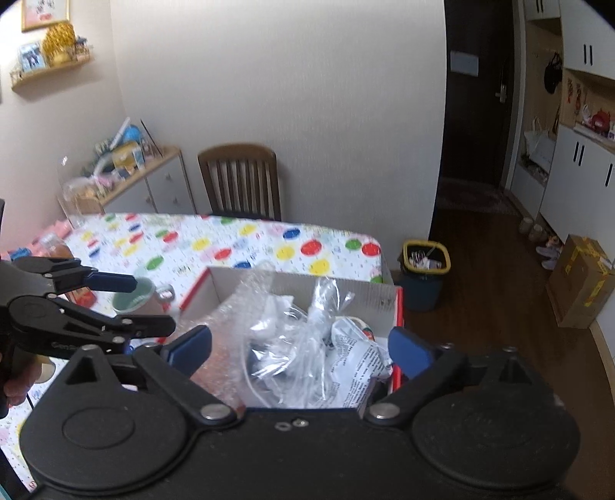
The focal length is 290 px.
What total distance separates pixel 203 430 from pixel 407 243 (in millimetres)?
1420

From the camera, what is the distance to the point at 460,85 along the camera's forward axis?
1989 millimetres

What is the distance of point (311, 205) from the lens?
1423 millimetres

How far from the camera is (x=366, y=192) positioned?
131.4 cm

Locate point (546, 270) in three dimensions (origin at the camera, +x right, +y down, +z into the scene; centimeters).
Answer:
(175.2, 5.9, 149.5)

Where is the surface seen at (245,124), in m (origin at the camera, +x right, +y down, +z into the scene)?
(-0.265, -0.648, 1.216)

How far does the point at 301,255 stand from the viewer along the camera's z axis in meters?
0.592

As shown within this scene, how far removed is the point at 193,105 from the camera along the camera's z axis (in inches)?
46.83

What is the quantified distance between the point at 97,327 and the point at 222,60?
1316mm

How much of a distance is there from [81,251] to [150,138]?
2.786ft

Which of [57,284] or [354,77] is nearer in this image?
[57,284]

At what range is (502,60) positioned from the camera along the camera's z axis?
168.3 centimetres

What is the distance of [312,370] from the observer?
277 millimetres

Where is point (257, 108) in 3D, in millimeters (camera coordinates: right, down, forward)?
(-200, -700, 1155)

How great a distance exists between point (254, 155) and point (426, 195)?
82.9 cm

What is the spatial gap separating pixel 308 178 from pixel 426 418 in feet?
4.440

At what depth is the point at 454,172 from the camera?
99.46 inches

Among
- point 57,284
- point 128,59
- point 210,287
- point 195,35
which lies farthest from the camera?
point 128,59

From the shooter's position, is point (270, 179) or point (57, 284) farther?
point (270, 179)

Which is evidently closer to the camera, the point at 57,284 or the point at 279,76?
the point at 57,284

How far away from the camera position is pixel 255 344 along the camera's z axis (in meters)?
0.311

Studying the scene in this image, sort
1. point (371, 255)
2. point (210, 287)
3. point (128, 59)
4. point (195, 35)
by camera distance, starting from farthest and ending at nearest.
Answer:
point (128, 59) > point (195, 35) > point (371, 255) > point (210, 287)

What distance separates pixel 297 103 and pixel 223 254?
85.0 cm
